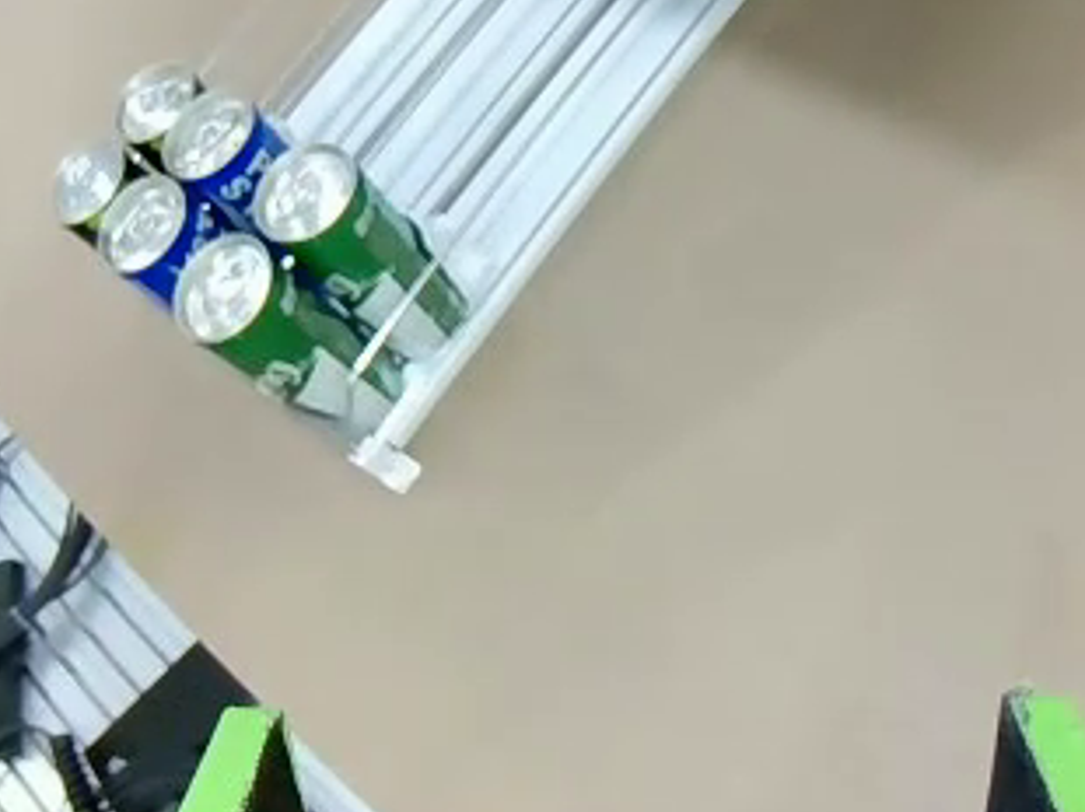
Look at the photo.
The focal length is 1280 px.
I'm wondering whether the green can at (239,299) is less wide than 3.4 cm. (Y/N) N
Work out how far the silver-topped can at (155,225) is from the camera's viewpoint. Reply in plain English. Close to 56.8 cm.
